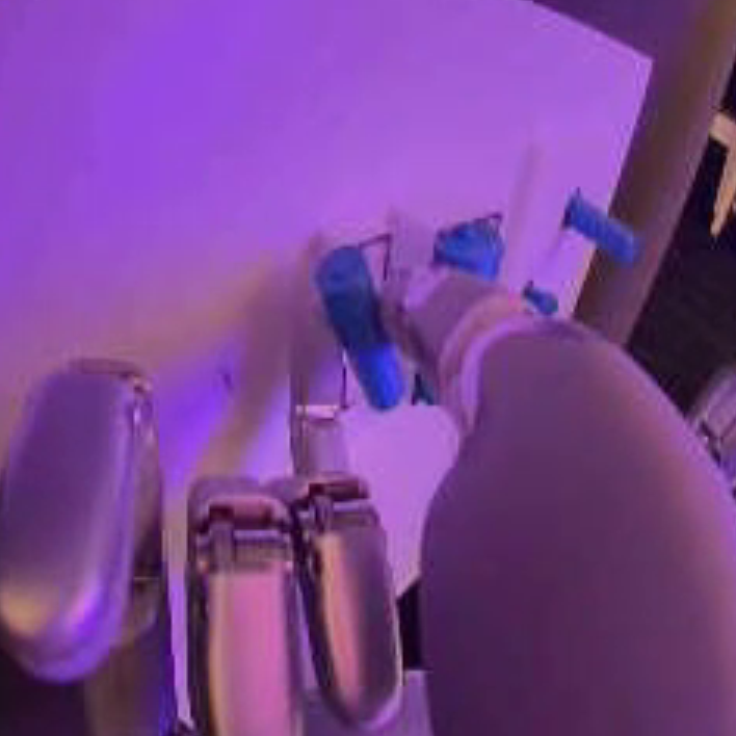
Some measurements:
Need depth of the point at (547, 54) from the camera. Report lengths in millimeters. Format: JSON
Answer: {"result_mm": 163}
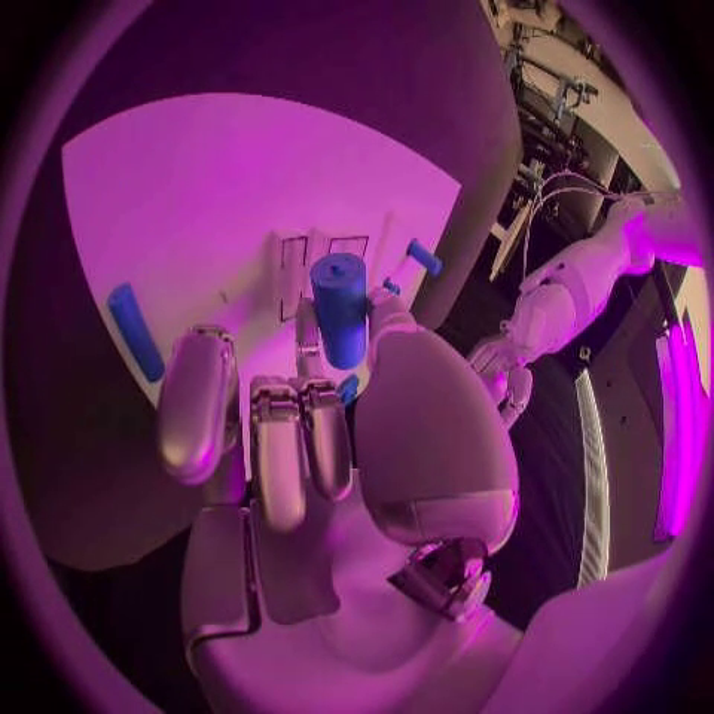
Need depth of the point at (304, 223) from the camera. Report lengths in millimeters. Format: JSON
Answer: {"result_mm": 128}
